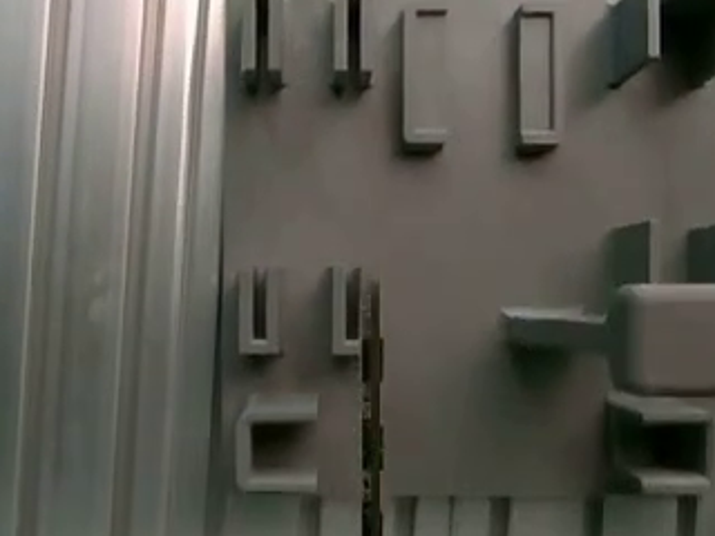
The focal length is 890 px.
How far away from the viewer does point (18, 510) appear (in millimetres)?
357

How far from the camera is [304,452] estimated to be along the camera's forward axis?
1.121 ft

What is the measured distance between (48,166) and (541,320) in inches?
8.22

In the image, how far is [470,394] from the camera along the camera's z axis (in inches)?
14.30

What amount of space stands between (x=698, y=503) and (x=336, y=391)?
0.160m

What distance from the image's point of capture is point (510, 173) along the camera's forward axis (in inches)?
14.44

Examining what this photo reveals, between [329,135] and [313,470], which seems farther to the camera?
[329,135]

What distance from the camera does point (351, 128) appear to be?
1.197 feet

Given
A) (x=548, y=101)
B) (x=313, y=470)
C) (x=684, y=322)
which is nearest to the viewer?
(x=684, y=322)

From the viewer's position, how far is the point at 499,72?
36.8 cm

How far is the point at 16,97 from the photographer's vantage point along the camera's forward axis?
14.37 inches

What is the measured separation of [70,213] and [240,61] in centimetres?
9.5

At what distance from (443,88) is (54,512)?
236 millimetres

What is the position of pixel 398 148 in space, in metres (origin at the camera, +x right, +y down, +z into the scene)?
(0.016, -0.048, 0.365)

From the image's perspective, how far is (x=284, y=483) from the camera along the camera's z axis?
1.056ft

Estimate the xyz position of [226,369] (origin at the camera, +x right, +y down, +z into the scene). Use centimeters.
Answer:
(-5.4, 4.2, 35.9)

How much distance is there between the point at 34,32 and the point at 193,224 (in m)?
0.104

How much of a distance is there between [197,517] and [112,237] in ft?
0.399

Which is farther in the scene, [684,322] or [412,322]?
[412,322]

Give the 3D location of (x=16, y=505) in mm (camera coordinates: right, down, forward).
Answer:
(-142, 99, 357)

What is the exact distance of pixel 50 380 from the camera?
361 mm

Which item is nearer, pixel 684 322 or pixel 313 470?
pixel 684 322

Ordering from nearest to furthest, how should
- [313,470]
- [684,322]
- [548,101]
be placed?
[684,322], [313,470], [548,101]
